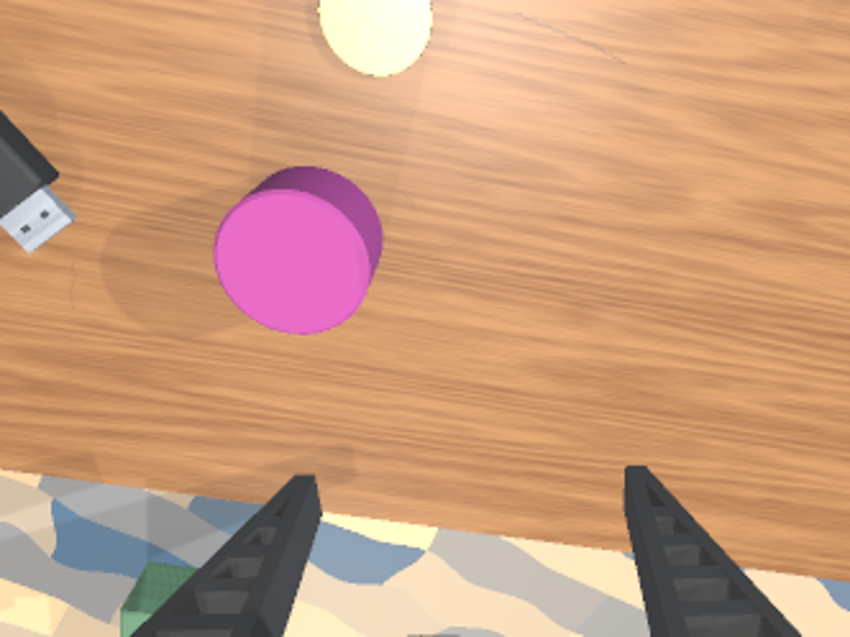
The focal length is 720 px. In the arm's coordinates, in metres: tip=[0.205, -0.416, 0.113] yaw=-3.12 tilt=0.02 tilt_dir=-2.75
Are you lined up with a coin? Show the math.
Coin: at (375, 14)
Spot straight below the gripper: (476, 387)
Error right in the picture ≈ -0.016 m
Error up in the picture ≈ 0.091 m
Picture right, in the arm's axes = (cos(yaw), sin(yaw)) = (cos(-3.12), sin(-3.12)) = (-1.000, -0.022)
Picture up, in the arm's axes = (-sin(yaw), cos(yaw)) = (0.022, -1.000)
Move = error right × picture right + error up × picture up = -0.016 × (-1.000, -0.022) + 0.091 × (0.022, -1.000) = (0.018, -0.091) m
New position = tip + move = (0.205, -0.416) + (0.018, -0.091) = (0.223, -0.507) m
Distance to move = √(0.018² + (-0.091)²) = 0.093 m
Lined up (within 0.02 m)? 0.093 ≥ 0.02, so no
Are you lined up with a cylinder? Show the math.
Cylinder: at (300, 249)
Spot straight below the gripper: (476, 387)
Error right in the picture ≈ -0.033 m
Error up in the picture ≈ 0.048 m
Picture right, in the arm's axes = (cos(yaw), sin(yaw)) = (cos(-3.12), sin(-3.12)) = (-1.000, -0.022)
Picture up, in the arm's axes = (-sin(yaw), cos(yaw)) = (0.022, -1.000)
Move = error right × picture right + error up × picture up = -0.033 × (-1.000, -0.022) + 0.048 × (0.022, -1.000) = (0.034, -0.047) m
New position = tip + move = (0.205, -0.416) + (0.034, -0.047) = (0.239, -0.463) m
Distance to move = √(0.034² + (-0.047)²) = 0.058 m
Lined up (within 0.02 m)? 0.058 ≥ 0.02, so no
